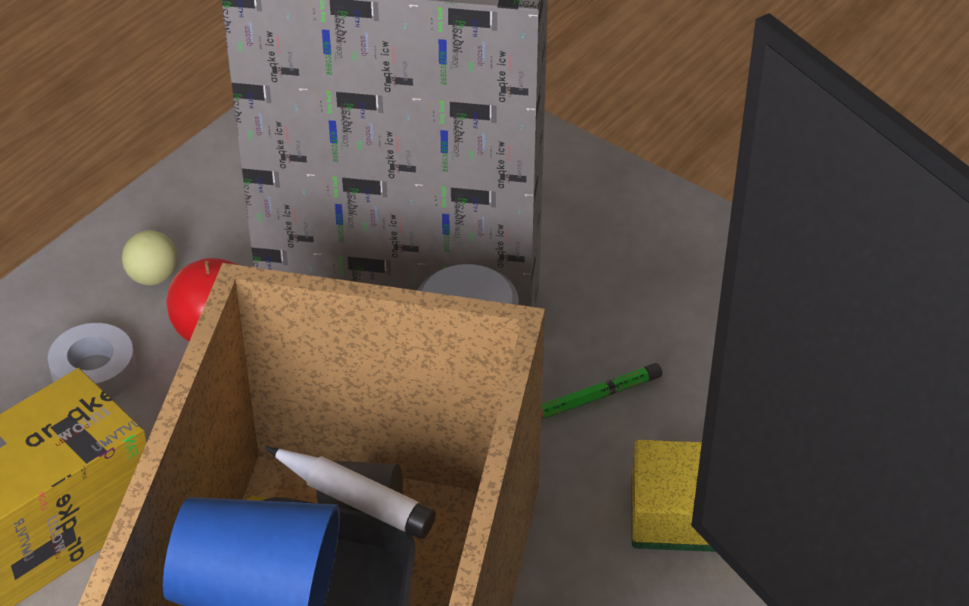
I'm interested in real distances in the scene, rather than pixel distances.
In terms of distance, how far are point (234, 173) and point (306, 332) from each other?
33.3 centimetres

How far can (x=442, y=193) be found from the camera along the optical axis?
4.111ft

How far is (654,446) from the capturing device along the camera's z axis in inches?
48.43

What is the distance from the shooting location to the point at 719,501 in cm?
106.5

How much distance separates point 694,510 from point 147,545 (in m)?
0.311

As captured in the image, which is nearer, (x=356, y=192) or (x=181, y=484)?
(x=181, y=484)

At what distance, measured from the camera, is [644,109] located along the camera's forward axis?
289.1 cm

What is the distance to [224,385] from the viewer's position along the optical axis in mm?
1163

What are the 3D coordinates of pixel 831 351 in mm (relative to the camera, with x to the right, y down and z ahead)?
(165, 23, 906)

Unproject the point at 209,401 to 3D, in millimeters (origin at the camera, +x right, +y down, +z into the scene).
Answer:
(-164, 58, 1134)

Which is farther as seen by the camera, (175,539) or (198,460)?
(198,460)

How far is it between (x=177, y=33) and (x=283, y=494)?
1889mm

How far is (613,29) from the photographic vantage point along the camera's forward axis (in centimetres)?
302.8

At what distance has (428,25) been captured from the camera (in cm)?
115.6

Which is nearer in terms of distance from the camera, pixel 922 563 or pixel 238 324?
pixel 922 563

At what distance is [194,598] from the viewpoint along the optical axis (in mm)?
999

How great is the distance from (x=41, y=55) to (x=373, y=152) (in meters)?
1.876
